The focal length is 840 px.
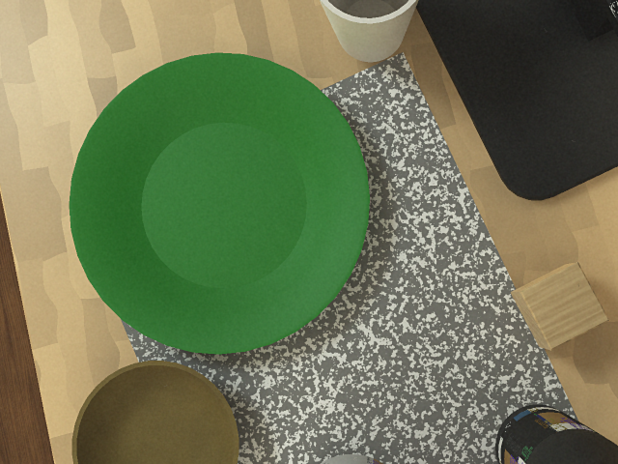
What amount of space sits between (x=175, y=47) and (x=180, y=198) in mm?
105

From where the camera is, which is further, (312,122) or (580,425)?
(312,122)

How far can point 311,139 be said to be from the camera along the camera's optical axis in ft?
1.83

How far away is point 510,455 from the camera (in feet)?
1.58

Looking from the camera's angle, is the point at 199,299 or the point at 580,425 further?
the point at 199,299

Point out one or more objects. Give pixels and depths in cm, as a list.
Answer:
- cube (559,305): 50.6 cm
- plate (219,203): 56.6 cm

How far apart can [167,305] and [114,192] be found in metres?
0.08

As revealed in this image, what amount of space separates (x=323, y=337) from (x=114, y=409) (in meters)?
0.14

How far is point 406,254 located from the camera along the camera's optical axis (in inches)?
21.91

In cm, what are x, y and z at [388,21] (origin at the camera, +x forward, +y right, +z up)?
(46.4, 4.4, 11.6)

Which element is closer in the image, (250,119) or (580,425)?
(580,425)

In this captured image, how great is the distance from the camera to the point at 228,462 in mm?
535

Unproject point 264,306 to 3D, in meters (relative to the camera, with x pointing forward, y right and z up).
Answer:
(0.549, -0.029, -0.049)

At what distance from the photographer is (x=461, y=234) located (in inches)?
21.83

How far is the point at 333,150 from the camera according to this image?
55.0 centimetres

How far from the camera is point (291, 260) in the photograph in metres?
0.56

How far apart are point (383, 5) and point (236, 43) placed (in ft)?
0.34

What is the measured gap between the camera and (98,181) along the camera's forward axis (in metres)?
0.56
